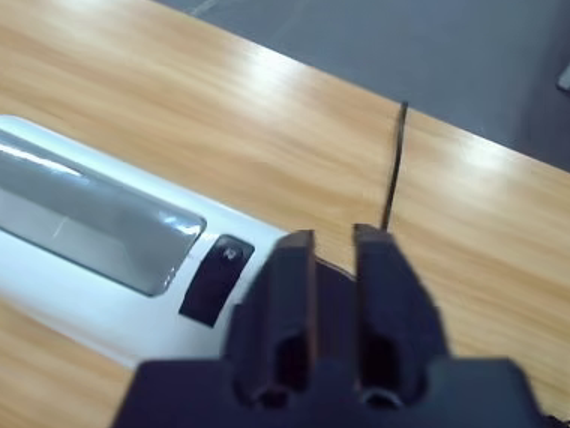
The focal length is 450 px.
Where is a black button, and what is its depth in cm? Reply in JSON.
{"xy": [219, 271], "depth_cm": 22.9}
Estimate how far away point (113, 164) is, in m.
0.260
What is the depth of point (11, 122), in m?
0.263
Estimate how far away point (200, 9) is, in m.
1.587
